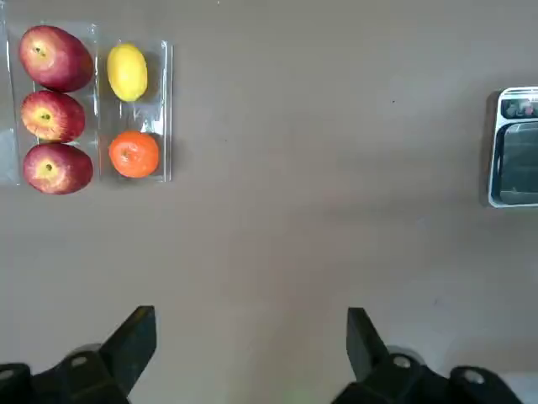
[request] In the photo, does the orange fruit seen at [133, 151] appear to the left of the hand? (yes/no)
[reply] Yes.
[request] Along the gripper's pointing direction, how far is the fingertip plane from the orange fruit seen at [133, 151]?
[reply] Approximately 13.7 in.
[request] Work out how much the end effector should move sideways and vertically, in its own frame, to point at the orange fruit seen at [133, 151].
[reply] 8.1 in to the left, then 3.5 in up.
